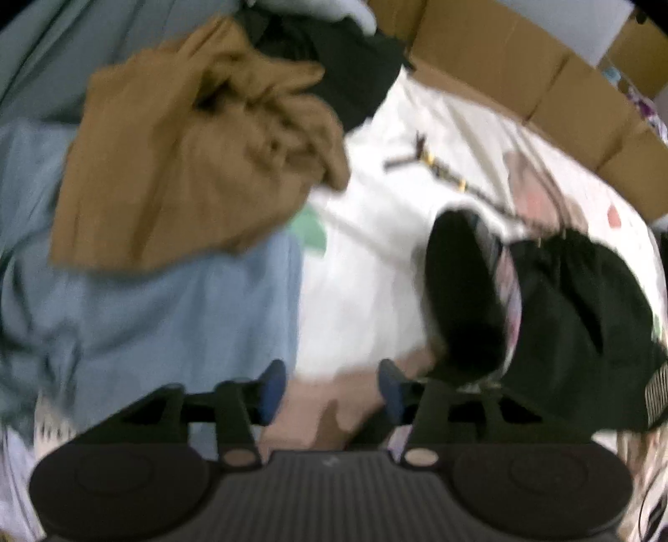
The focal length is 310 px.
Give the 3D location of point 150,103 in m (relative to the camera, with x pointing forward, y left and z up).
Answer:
(0.177, 0.147, 0.153)

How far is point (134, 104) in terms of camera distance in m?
0.171

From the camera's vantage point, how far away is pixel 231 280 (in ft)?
0.884

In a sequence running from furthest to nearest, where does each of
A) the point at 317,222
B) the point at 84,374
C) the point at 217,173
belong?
the point at 317,222 → the point at 217,173 → the point at 84,374

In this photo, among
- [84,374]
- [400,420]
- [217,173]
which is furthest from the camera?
[217,173]

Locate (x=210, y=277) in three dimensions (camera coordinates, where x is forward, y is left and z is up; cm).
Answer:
(25.9, 11.0, 1.6)

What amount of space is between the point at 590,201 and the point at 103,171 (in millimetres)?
777

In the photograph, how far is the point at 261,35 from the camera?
30.3 cm

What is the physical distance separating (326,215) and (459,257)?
0.542 ft

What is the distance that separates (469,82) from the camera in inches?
19.76

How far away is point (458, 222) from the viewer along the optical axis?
0.249 m

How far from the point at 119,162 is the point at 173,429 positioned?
0.683 feet

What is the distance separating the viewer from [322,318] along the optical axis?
31.6cm

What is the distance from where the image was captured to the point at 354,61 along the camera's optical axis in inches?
12.99

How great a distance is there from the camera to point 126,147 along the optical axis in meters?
0.174

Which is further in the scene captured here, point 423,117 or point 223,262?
point 423,117

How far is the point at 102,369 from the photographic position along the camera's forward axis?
19.5 centimetres

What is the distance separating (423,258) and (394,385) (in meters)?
0.272

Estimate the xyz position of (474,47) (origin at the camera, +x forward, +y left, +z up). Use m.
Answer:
(0.421, -0.285, 0.500)

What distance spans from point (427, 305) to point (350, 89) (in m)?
0.298

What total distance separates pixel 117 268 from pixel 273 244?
155 millimetres

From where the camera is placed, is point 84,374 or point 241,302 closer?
point 84,374

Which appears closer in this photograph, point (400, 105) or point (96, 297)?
point (96, 297)
